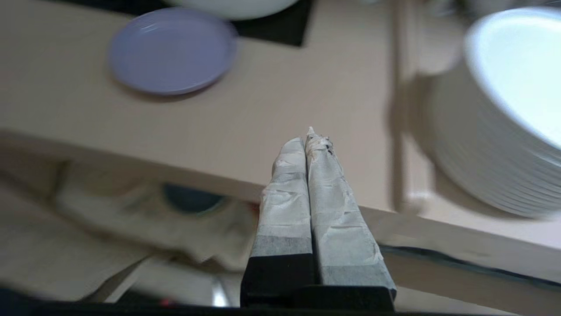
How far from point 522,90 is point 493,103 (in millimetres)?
31

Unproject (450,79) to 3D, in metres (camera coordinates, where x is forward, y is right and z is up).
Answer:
(0.326, 0.192, 0.091)

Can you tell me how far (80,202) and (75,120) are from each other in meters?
0.49

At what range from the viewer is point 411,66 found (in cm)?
41.4

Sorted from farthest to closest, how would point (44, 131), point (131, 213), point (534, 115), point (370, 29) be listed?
point (131, 213) > point (370, 29) > point (44, 131) > point (534, 115)

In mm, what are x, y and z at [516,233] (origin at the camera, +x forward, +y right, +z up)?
(326, 269, -87)

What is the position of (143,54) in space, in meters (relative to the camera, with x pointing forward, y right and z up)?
(0.413, -0.207, 0.153)

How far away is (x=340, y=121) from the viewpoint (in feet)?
1.26

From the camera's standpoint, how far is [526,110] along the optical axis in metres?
0.26

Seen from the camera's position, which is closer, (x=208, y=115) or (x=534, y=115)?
(x=534, y=115)

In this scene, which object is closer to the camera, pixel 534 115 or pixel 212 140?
pixel 534 115

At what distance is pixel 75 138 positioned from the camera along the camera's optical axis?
348 millimetres

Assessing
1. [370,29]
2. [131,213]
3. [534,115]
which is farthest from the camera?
[131,213]

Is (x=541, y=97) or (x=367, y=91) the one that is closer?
(x=541, y=97)

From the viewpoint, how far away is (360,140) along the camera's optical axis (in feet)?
1.22

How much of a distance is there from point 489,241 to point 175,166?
394 millimetres

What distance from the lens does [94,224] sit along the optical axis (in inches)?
31.46

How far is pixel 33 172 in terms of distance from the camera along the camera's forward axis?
2.325 ft

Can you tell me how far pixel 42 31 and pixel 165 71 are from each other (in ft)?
0.69

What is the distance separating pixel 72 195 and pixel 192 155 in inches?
23.28

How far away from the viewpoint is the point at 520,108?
26.0 centimetres

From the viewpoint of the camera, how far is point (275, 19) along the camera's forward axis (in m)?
0.47

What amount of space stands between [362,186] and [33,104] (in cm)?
43.6
